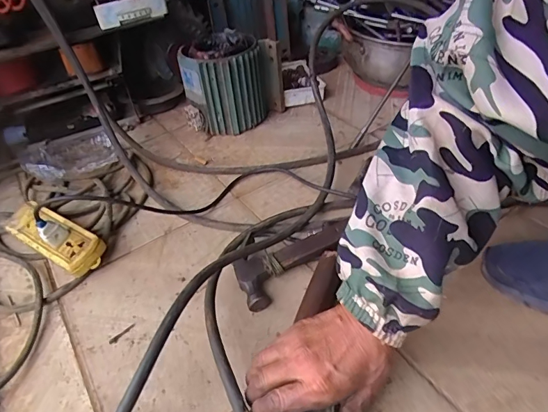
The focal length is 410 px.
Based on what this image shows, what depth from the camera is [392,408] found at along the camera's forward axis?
0.411 metres

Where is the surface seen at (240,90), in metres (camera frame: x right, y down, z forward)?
(-0.065, -0.229, 0.812)

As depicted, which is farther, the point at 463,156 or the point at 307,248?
the point at 307,248

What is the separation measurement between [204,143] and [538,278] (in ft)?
2.073

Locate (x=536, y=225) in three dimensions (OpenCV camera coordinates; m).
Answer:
(0.371, 0.028, 0.581)

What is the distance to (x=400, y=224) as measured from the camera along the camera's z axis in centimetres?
35.1

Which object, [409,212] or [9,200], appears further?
[9,200]

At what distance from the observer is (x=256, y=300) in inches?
19.70

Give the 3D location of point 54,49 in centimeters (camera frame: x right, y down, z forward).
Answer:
(-44.7, -32.0, 83.7)

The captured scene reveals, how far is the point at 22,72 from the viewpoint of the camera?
85.7 centimetres

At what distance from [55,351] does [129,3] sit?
2.180 feet

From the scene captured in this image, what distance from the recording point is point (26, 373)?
19.17 inches

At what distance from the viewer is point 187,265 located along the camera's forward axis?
579 mm

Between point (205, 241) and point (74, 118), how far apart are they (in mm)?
575

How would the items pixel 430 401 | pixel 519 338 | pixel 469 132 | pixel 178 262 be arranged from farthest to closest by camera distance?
pixel 178 262 → pixel 519 338 → pixel 430 401 → pixel 469 132

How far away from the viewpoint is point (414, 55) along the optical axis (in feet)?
1.262

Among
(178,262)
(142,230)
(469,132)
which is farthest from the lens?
(142,230)

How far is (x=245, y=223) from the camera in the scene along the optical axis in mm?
635

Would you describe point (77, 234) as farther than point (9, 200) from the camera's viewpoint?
No

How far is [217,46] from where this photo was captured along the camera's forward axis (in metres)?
0.849

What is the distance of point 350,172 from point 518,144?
418 mm

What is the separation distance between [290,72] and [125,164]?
463mm

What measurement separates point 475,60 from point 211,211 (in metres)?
0.463
